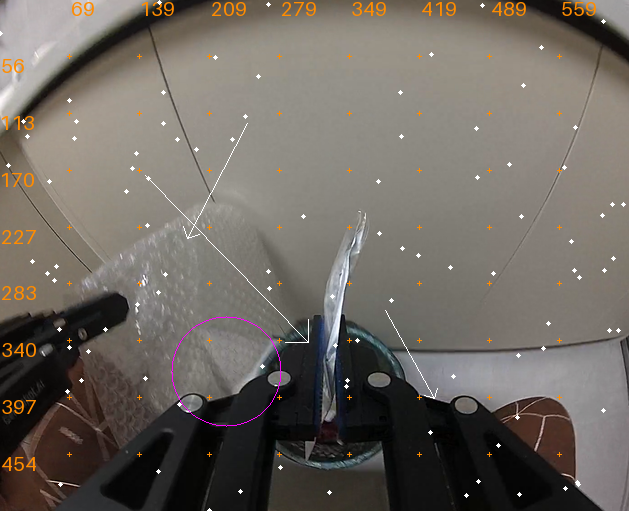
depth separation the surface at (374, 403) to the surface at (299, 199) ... 23 cm
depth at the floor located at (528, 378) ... 58 cm
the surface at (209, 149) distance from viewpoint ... 27 cm
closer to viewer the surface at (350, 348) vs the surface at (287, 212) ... the surface at (350, 348)
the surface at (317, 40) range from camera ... 16 cm
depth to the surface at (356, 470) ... 53 cm
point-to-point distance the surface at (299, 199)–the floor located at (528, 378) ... 81 cm
